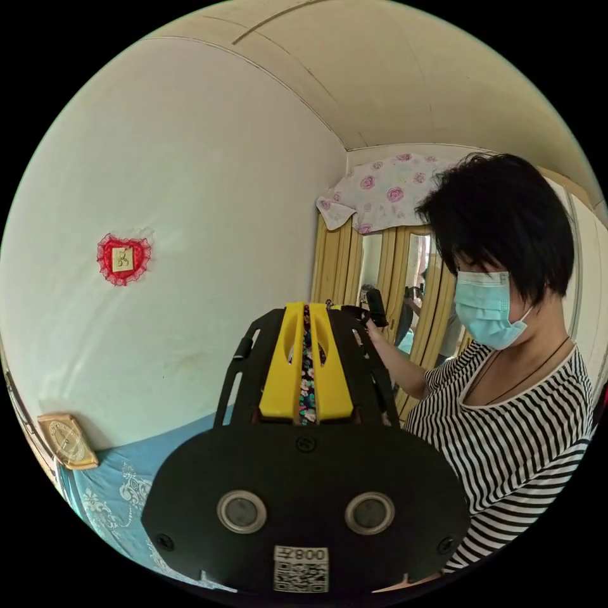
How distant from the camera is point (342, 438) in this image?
49 mm

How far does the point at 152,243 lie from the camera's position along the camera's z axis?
37.68 inches

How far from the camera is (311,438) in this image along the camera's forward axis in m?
0.05

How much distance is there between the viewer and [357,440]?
4.8cm

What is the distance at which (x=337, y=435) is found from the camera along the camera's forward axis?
0.163ft

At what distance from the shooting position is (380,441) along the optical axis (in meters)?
0.05

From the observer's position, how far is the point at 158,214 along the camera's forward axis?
929 mm

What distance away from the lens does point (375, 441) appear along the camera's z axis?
47 millimetres
